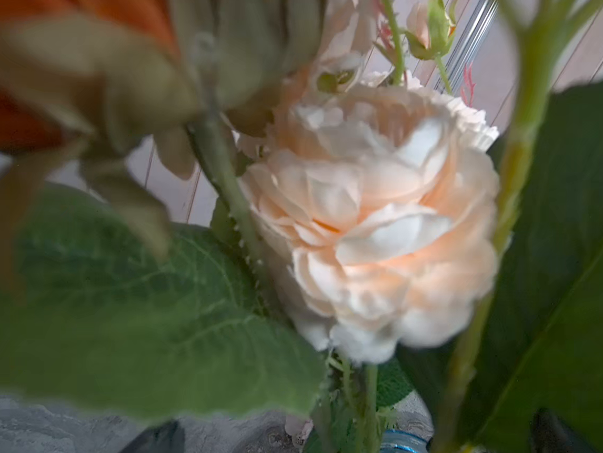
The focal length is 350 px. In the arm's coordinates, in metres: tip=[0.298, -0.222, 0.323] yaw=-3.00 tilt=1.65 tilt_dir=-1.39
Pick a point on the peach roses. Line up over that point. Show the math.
Peach roses: pixel (372, 229)
Spot straight below the gripper: below the picture
Offset right in the picture ~ -0.014 m
Offset up in the picture ~ 0.013 m
Picture right, in the arm's axes = (cos(yaw), sin(yaw)) = (cos(-3.00), sin(-3.00)) = (-0.990, -0.141)
Picture up, in the arm's axes = (-sin(yaw), cos(yaw)) = (0.141, -0.990)
Move = offset right * picture right + offset up * picture up = -0.014 * (-0.990, -0.141) + 0.013 * (0.141, -0.990) = (0.016, -0.011) m
Goal = tip + move = (0.298, -0.222) + (0.016, -0.011) = (0.314, -0.233) m
Distance to move = sqrt(0.016**2 + (-0.011)**2) = 0.019 m
Lined up to begin with (within 0.02 m)? 0.019 < 0.02, so yes
